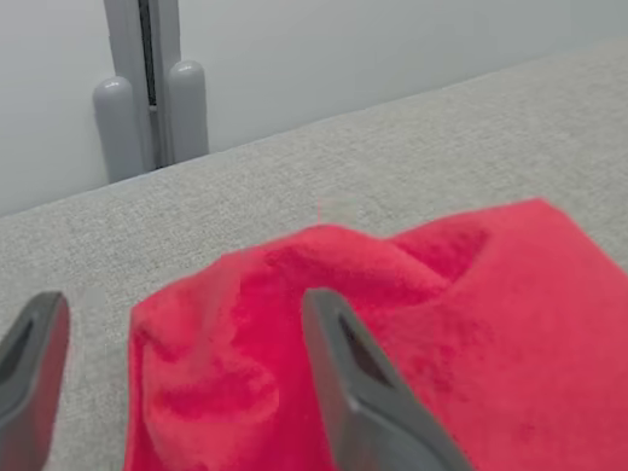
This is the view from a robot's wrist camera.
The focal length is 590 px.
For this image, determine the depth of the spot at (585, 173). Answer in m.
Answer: 0.289 m.
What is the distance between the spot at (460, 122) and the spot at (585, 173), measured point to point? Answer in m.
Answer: 0.067 m.
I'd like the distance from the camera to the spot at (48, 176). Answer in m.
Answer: 0.571 m.
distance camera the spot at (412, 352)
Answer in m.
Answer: 0.128 m.
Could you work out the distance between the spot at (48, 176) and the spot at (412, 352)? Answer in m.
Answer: 0.536 m.
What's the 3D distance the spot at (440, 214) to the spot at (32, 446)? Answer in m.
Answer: 0.210 m.
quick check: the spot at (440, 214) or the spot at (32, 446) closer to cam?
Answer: The spot at (32, 446).
